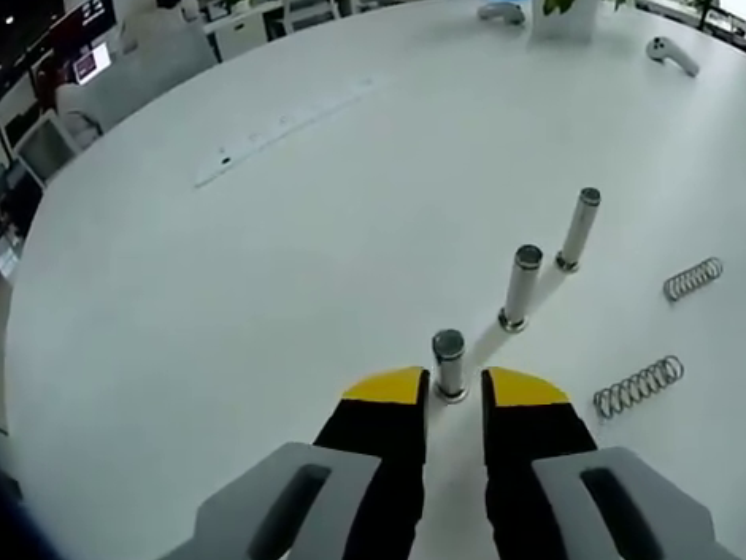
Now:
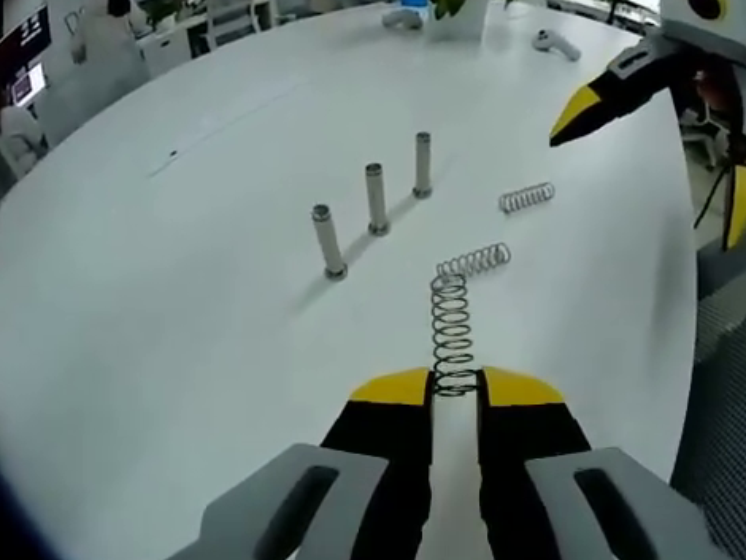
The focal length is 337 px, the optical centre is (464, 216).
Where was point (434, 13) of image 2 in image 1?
[541, 8]
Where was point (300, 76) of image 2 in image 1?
[388, 72]
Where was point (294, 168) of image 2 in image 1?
[383, 204]
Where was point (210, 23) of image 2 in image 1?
[286, 8]
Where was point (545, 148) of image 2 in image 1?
[696, 197]
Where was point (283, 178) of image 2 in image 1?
[367, 218]
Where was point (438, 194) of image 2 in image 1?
[586, 266]
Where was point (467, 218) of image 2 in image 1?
[625, 307]
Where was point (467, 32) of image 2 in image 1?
[575, 32]
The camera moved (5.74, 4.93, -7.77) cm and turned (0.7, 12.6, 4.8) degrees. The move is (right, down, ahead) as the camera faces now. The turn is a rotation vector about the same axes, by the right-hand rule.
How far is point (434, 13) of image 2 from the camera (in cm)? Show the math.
Match in image 1: (541, 8)
Lens distortion: too large to triangulate
Estimated depth ≈ 66.9 cm
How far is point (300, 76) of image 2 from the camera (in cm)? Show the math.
Match in image 1: (388, 72)
Lens distortion: too large to triangulate
Estimated depth ≈ 50.0 cm
